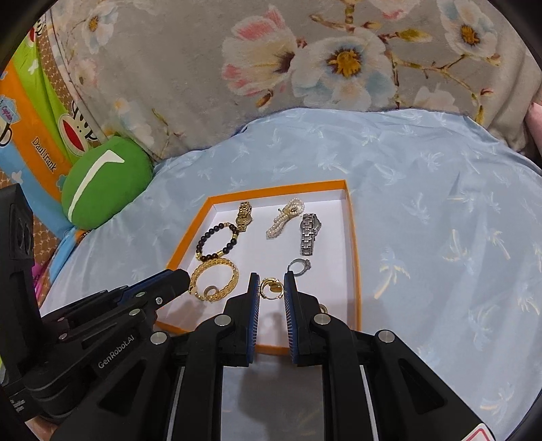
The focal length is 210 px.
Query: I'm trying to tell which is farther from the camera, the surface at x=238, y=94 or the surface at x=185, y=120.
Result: surface at x=185, y=120
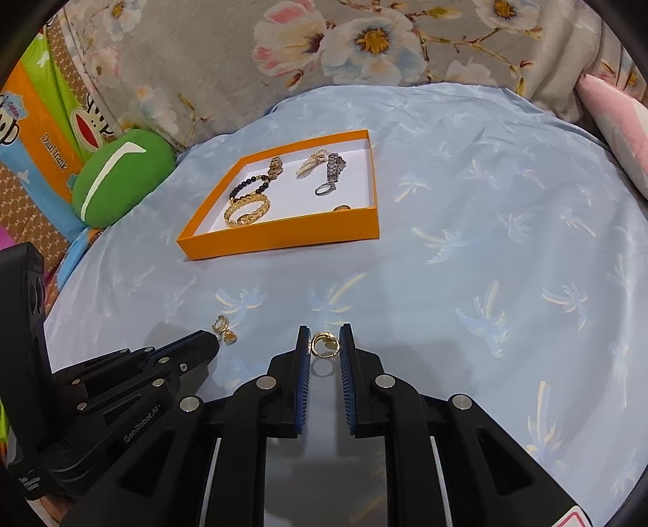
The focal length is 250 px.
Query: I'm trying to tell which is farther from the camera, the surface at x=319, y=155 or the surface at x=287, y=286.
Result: surface at x=319, y=155
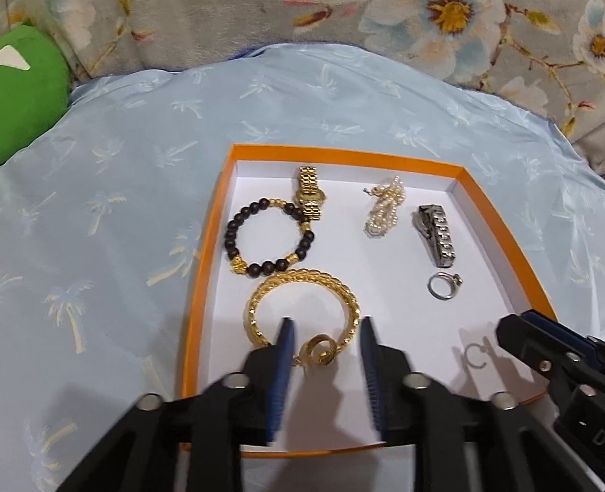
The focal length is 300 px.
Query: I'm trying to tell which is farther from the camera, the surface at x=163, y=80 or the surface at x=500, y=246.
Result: surface at x=163, y=80
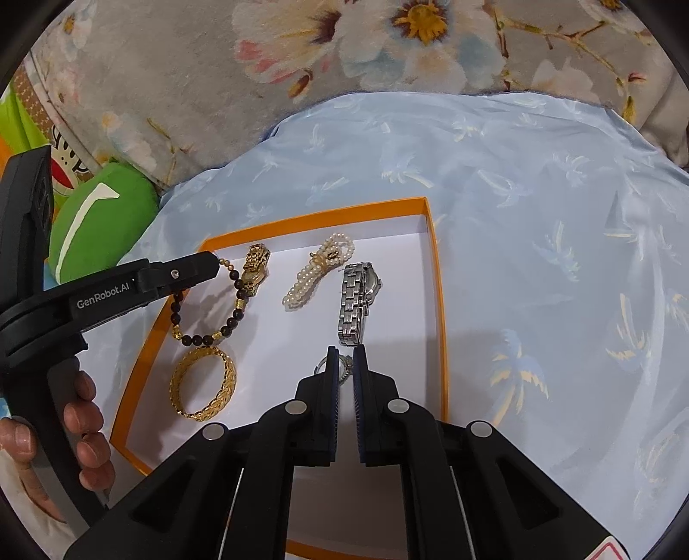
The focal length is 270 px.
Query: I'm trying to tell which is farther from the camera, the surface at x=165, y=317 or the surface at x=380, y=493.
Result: surface at x=165, y=317
